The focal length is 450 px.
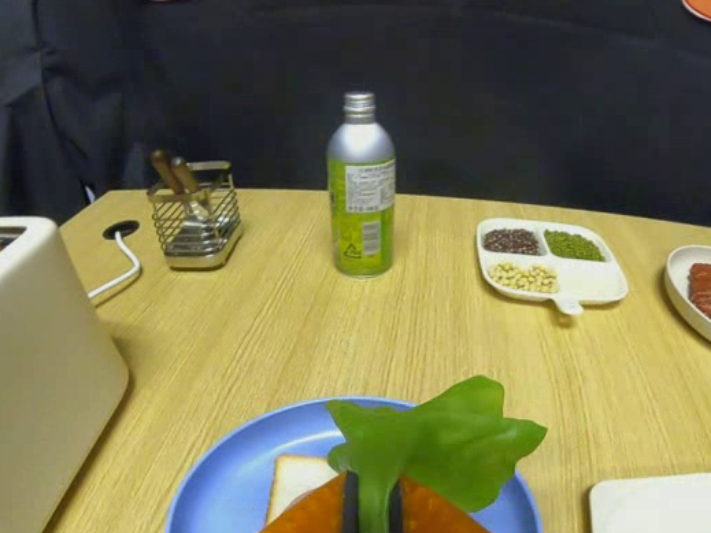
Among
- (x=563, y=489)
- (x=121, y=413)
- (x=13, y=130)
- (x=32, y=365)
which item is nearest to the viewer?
(x=32, y=365)

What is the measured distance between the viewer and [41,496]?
0.18m

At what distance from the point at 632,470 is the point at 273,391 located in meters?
0.27

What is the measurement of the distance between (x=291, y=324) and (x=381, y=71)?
1.516 feet

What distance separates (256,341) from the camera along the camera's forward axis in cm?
36.8

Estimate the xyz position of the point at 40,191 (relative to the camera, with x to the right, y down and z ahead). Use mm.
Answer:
(-685, -202, 791)

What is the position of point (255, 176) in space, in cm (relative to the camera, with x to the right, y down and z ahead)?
(-17.9, -18.8, 78.0)

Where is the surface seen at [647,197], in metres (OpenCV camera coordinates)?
(0.474, -0.139, 0.618)

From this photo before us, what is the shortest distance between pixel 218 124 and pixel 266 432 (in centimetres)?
65.9

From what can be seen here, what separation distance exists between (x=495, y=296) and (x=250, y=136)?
0.53 meters

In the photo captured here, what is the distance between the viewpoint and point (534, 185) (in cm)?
66.0

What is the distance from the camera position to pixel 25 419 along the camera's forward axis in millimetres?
190

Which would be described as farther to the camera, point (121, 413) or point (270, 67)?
point (270, 67)

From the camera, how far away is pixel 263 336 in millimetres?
374

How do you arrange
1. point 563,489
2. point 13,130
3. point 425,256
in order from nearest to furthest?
point 563,489, point 425,256, point 13,130

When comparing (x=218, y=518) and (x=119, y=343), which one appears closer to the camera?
(x=218, y=518)

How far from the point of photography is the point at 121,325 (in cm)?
38.2

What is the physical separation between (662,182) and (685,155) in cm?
7.0

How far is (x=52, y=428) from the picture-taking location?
211 mm

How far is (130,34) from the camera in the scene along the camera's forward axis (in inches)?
26.08

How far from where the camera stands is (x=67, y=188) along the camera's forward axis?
85.3 cm

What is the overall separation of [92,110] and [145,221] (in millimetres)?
430
